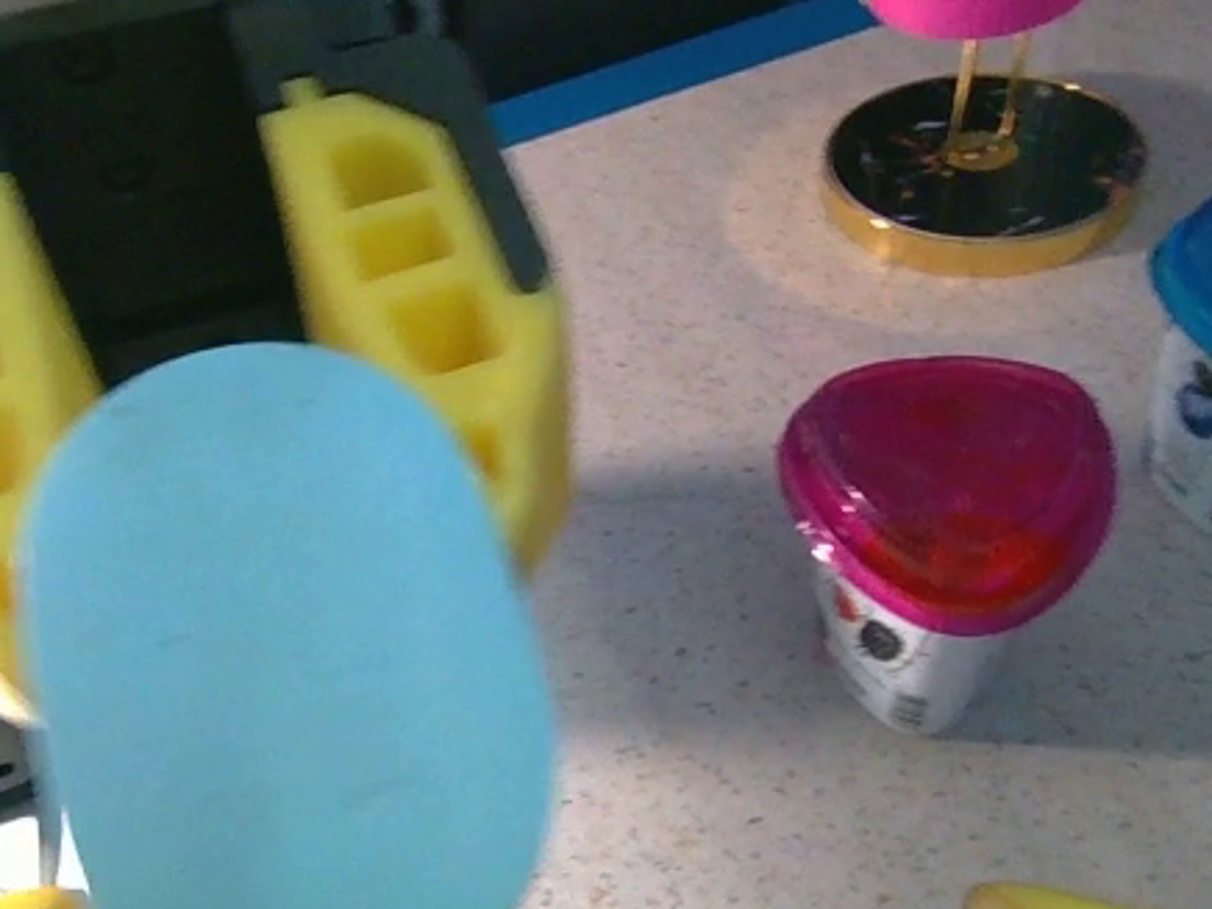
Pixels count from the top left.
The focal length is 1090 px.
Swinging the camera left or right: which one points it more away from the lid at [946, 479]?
left
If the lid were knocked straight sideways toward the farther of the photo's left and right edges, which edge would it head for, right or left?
left
